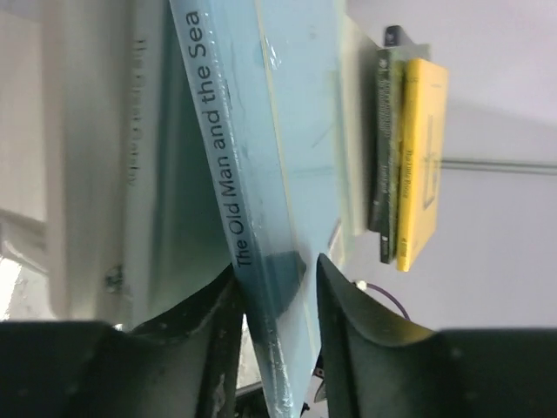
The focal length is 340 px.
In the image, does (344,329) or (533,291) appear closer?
(344,329)

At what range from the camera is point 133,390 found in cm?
3.9

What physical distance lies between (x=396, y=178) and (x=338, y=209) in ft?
0.43

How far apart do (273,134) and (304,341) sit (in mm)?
92

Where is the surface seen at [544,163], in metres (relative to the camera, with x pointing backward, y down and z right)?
(-0.908, -0.127, 0.702)

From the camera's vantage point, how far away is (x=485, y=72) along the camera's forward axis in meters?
0.60

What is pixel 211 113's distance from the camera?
3.75 inches

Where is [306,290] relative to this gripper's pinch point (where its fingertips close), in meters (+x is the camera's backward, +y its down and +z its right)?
(-0.009, 0.018, 0.012)

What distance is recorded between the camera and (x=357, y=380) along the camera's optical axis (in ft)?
0.19

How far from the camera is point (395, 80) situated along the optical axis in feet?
1.01

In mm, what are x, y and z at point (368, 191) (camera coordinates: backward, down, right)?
(-369, -21, 92)

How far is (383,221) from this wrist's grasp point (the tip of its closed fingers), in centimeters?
23.9

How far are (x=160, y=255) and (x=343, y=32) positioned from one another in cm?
21.7

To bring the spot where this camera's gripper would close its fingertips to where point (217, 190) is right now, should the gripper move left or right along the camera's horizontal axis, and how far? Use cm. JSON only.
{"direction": "left", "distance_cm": 1.8}

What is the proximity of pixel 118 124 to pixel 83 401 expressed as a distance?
0.12 meters

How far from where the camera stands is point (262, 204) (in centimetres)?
11.5

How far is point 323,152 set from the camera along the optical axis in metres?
0.20

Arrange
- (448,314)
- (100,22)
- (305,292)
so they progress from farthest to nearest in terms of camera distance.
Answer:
(448,314) → (305,292) → (100,22)

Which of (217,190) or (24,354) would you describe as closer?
(24,354)

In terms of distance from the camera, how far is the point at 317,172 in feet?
0.62

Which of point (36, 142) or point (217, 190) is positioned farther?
point (36, 142)

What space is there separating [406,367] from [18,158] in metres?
0.42

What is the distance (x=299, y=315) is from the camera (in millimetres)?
147

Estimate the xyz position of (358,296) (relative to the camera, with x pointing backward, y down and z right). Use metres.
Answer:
(-0.091, 0.023, 0.020)

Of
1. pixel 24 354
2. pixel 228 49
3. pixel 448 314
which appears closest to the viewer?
pixel 24 354

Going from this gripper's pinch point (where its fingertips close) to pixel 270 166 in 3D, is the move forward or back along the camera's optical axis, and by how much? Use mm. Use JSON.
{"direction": "back", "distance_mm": 25}

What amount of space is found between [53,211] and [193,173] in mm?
52
